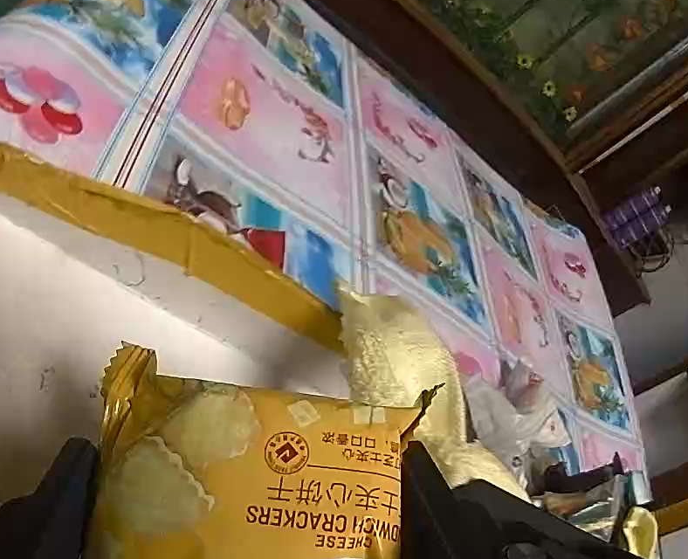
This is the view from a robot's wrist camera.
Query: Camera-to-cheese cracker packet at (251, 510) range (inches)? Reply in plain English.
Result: 3.6 in from the camera.
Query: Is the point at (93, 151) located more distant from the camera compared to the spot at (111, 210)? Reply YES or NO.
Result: YES
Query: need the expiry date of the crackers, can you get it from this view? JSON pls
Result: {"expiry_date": null, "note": "can't tell, no date is readable in this view"}
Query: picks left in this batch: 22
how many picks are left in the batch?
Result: 22 picks
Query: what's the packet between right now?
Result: the two black gripper jaws
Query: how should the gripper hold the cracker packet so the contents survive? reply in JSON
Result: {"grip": "light, even force", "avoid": "squeezing hard or dropping it", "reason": "crackers break easily"}
